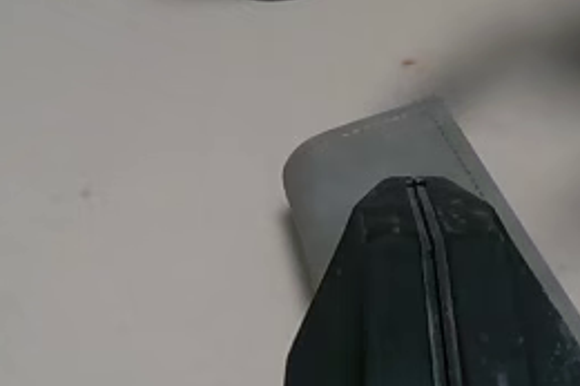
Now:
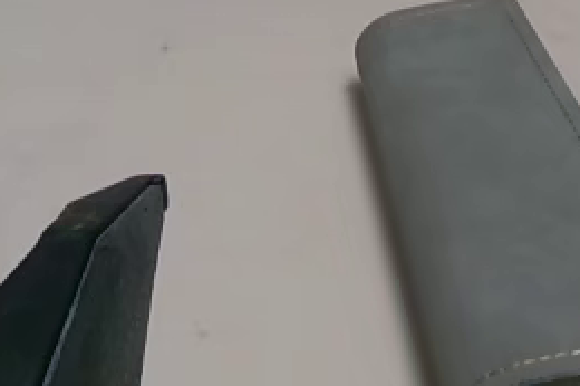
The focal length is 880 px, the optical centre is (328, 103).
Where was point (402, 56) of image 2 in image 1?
[328, 189]
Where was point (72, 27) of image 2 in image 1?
out of view
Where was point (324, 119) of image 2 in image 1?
[259, 260]
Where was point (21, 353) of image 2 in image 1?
on the gripper
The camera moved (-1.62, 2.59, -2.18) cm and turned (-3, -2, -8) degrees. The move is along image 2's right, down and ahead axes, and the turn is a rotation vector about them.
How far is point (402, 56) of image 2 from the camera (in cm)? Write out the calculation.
In image 1: (328, 189)
Lens distortion: small
Without the rotation = (328, 189) rotated by (3, 2, 8) degrees = (350, 144)
Shift in y = 144 − 56 = 88 px
Pixels from centre = 144 − 103 = 41 px
Depth = (focal length × move down − pixels from centre × move ahead) / shift = (880 × 2.59 − 41 × (-2.18)) / 88 = (2279.2 − (-89.38)) / 88 = 2368.58 / 88 = 26.9 cm
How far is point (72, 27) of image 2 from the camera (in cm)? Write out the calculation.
In image 1: out of view, so can't triangulate
Depth ≈ 35.7 cm
